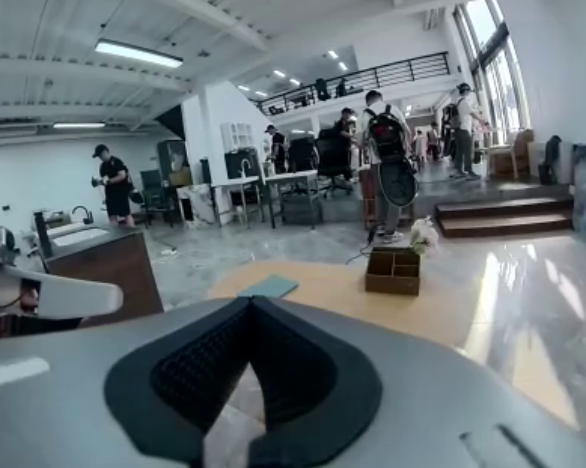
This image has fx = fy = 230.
Estimate how far from the lens pixel (68,285) is. Roughly is fine.
Answer:
0.1 meters.
I'd like to know which is nearer the camera: pixel (216,209) or pixel (375,310).
Answer:
Pixel (375,310) is nearer.
Of pixel (211,71) and pixel (177,271), which sits deeper in the scene?
Answer:
Pixel (211,71) sits farther back.
Find the depth of pixel (177,288). Roughly is fine.
Answer:
Depth: 1.9 meters.
